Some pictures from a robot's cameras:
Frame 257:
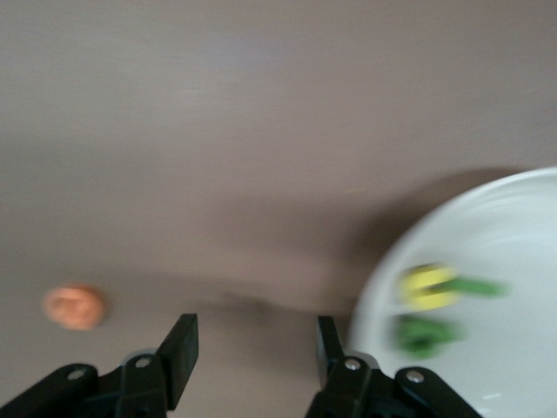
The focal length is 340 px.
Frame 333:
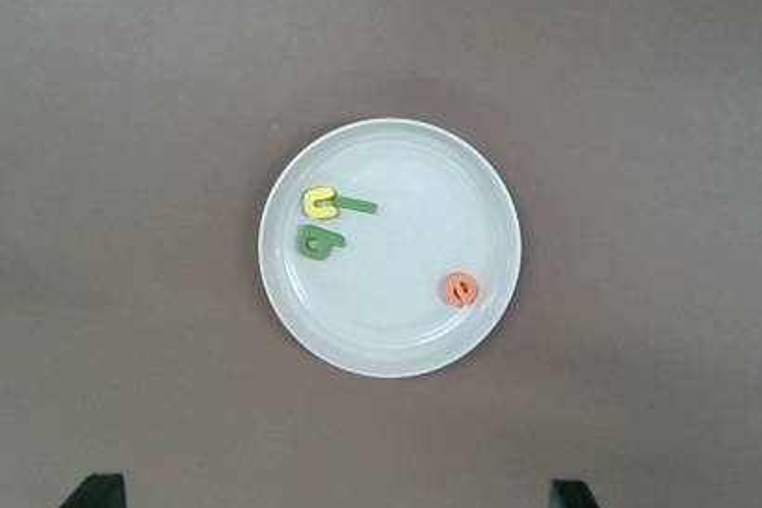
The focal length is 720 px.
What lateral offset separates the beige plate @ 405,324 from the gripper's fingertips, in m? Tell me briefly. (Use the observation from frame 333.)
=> 0.026 m to the right, approximately.
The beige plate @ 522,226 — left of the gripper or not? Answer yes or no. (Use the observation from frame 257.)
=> no
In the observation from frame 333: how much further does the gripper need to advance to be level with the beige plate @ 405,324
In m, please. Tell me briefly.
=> The beige plate @ 405,324: 0.401 m.
